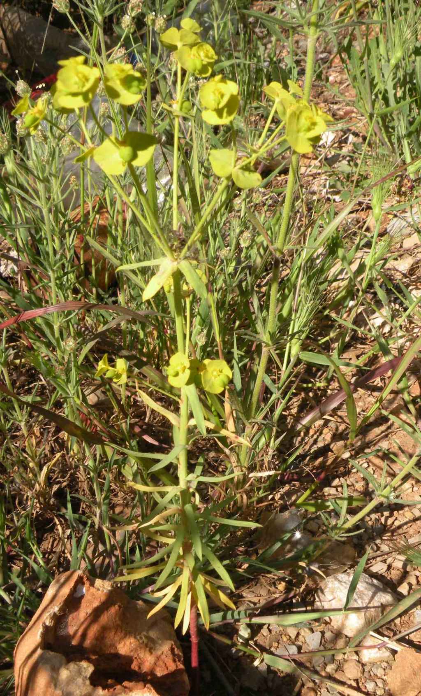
Now determine: the pale limestone rock seen at (360, 599) or the yellow cupped bract seen at (124, 152), which is farther from the camera? -> The pale limestone rock
Now determine: the broad green leaf blade seen at (201, 599) or the yellow flower cluster seen at (298, 116), which is farther from the camera? -> The broad green leaf blade
Now determine: the narrow green leaf seen at (183, 597) or the surface at (405, 520), which is farther from the camera? -> The surface at (405, 520)
Now determine: the surface at (242, 545) or the surface at (186, 573), which is farther from the camera? -> The surface at (242, 545)
Does the surface at (292, 586) fall at a range of less than 100 centimeters from the camera? -> Yep
How far from the broad green leaf blade seen at (201, 599) is the yellow cupped bract seen at (124, 152)? [cm] No need to be exact. -> About 30 centimeters
